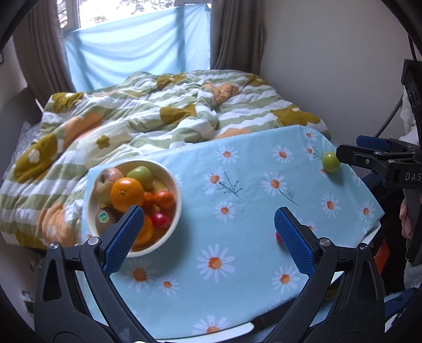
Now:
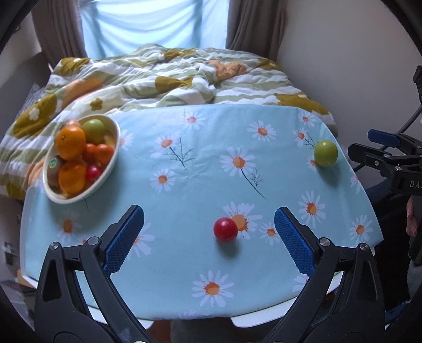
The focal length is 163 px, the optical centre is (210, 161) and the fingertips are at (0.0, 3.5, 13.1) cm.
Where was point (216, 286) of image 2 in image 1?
[287, 276]
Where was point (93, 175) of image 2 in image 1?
[161, 221]
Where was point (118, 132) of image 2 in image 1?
[172, 177]
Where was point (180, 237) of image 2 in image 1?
[253, 251]
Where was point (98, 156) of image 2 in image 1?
[160, 203]
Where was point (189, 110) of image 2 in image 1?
[220, 144]
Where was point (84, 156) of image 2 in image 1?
[143, 205]
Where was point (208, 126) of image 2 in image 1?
[242, 158]
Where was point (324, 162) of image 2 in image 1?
[331, 169]
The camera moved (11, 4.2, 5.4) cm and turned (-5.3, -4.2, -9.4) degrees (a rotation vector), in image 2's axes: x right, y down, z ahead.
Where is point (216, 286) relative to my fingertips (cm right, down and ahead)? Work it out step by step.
In image 1: (287, 276)
Lens distortion: too large to triangulate
Estimated depth ≈ 16.5 cm
Right of the camera ≈ 0.9 cm
Down from the camera ≈ 16.2 cm
From the fingertips = (right, down, depth) - fingertips = (0.9, 16.2, 16.5) - (0.0, 3.5, 13.1) = (0.9, 12.7, 3.4) cm
Between the fingers? no
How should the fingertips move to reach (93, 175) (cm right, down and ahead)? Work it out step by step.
In image 1: (161, 221)
Lens distortion: too large to triangulate
Estimated depth ≈ 20.9 cm
Right of the camera ≈ -18.4 cm
Down from the camera ≈ 2.2 cm
From the fingertips = (right, down, depth) - fingertips = (-18.4, 2.2, 20.9) - (0.0, 3.5, 13.1) = (-18.4, -1.3, 7.8) cm
Between the fingers? no
